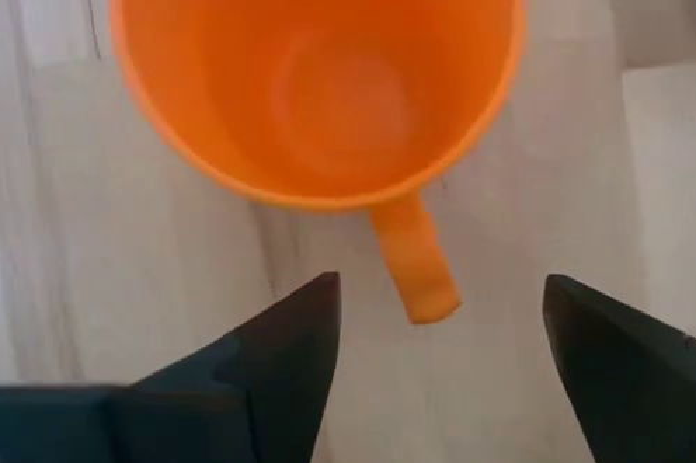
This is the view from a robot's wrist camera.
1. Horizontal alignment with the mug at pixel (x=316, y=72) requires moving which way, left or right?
Left
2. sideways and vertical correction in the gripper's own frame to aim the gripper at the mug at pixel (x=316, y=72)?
Left by 41 mm, up by 47 mm
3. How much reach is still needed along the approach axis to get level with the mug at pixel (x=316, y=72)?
~74 mm
